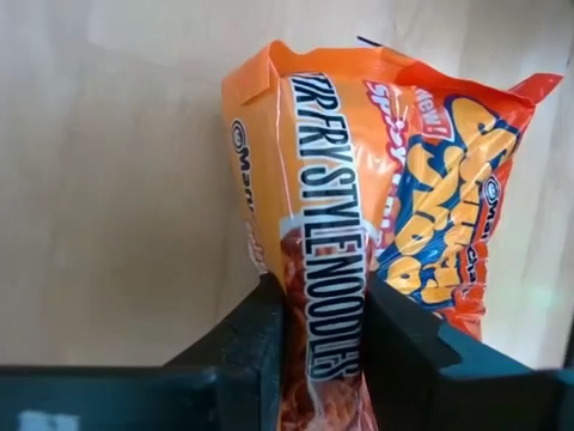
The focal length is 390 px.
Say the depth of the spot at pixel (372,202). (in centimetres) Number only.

9.2

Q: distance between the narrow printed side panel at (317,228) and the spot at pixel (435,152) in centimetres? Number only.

5.0

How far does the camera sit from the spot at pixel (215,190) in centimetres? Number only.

11.4

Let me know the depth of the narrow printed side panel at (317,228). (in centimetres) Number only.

8.4

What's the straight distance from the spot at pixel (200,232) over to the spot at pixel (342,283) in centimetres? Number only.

4.8

